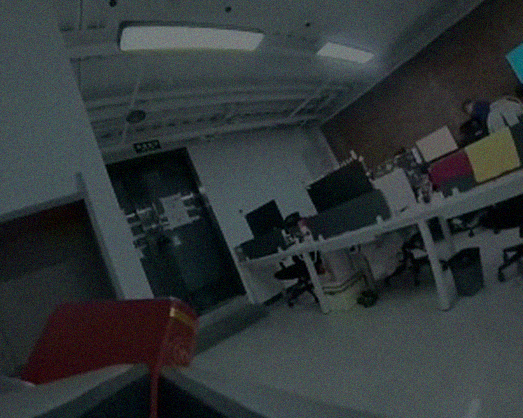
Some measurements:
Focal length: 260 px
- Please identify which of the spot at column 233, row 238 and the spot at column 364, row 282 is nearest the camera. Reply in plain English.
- Measured from the camera, the closer of the spot at column 233, row 238 and the spot at column 364, row 282 is the spot at column 364, row 282.
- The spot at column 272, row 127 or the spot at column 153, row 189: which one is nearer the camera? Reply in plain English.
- In the depth comparison of the spot at column 272, row 127 and the spot at column 153, row 189, the closer one is the spot at column 153, row 189.
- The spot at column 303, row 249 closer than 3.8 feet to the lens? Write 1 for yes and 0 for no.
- 0
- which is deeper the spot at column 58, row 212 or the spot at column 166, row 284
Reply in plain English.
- As for the spot at column 58, row 212 and the spot at column 166, row 284, the farther away is the spot at column 166, row 284.
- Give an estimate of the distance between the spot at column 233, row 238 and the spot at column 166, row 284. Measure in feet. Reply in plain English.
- Measured in 3D, the distance from the spot at column 233, row 238 to the spot at column 166, row 284 is 3.6 feet.
